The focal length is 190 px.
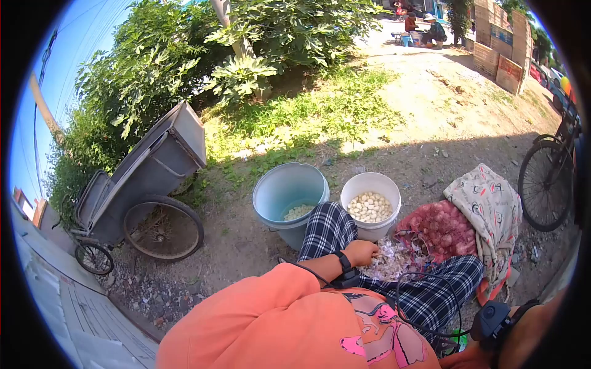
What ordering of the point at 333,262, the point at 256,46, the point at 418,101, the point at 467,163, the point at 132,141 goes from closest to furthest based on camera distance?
the point at 333,262 → the point at 467,163 → the point at 418,101 → the point at 132,141 → the point at 256,46

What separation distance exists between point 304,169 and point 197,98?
9.681 feet

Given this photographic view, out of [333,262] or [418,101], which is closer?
[333,262]

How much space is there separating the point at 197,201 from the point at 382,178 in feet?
4.376

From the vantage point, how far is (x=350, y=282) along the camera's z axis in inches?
16.08

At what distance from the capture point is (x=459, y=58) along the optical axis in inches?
67.50

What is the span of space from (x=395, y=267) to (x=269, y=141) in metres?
1.364

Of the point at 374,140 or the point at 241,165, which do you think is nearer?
the point at 374,140

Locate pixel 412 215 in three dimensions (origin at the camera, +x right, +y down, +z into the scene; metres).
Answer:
(0.572, 0.165, 0.824)

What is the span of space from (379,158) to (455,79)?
1866 millimetres

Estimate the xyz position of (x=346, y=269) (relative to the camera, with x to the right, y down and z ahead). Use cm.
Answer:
(11.6, 21.4, 42.1)

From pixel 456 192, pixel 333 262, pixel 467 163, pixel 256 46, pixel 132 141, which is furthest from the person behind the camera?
pixel 256 46

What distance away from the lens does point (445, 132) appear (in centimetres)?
116.8

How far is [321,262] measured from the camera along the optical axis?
42.1cm

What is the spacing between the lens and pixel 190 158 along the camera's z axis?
0.794 metres

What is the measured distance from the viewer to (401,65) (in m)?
1.911

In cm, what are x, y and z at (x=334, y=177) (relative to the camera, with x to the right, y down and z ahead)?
(22.4, -3.4, 119.4)

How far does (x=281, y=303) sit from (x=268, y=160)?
1228 mm

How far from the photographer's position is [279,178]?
82.9cm

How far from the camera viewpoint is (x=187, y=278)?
950mm

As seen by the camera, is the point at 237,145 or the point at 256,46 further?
the point at 256,46

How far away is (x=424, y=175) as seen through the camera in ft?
3.215

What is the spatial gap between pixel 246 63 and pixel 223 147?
32.38 inches
